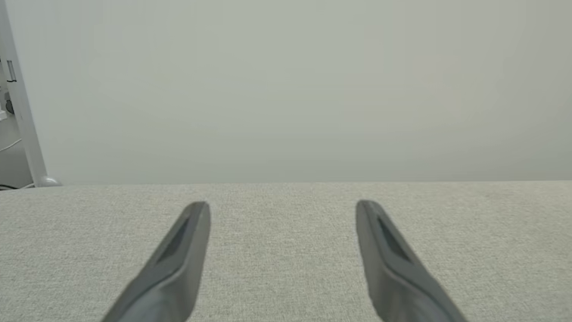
**Give the depth of the spot at <69, 88> relative to the camera.
A. 61.1 cm B. 31.3 cm C. 16.0 cm**
A

**Has the spot at <442, 111> got more than 120 cm of space between it and the camera?
A. No B. Yes**
A

**Compute the norm of the vector from the spot at <93, 214> to the spot at <22, 168>.
A. 19.2 cm B. 64.1 cm C. 117.0 cm D. 35.1 cm**
C

**How much distance separates the camera from the spot at <93, 214>?
A. 36.9 cm B. 18.5 cm**
A

**Of the spot at <399, 43> and the spot at <22, 168>, which has the smaller depth?
A. the spot at <399, 43> B. the spot at <22, 168>**
A

**how far is it the spot at <69, 88> to the spot at <395, 198>
A. 114.8 cm B. 54.9 cm**
B

**Which is at a greater distance from the camera, the spot at <395, 198> or the spot at <262, 167>?
A. the spot at <395, 198> B. the spot at <262, 167>**
B

**Could you tell me how far apart the spot at <442, 111> and the spot at <399, 43> really are?
A. 3.3 cm B. 15.8 cm C. 7.2 cm D. 1.5 cm**
B

